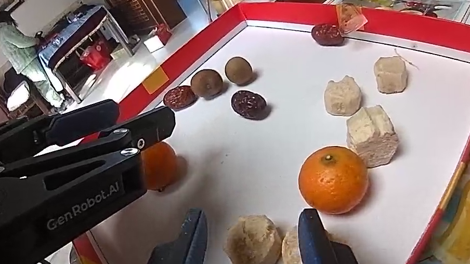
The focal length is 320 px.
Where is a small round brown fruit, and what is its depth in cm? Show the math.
Pixel: (208, 83)
Edge pixels: (192, 90), (221, 76)
Span in the image = sqrt((221 - 192)^2 + (90 - 76)^2) = 32 px
True span: about 2.6 cm
Depth = focal length * true span / span in the image = 320 * 2.6 / 32 = 26.0 cm
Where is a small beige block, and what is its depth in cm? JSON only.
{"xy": [343, 95], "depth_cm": 18.7}
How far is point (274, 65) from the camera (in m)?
0.264
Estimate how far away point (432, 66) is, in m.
0.192
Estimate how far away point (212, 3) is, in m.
2.248
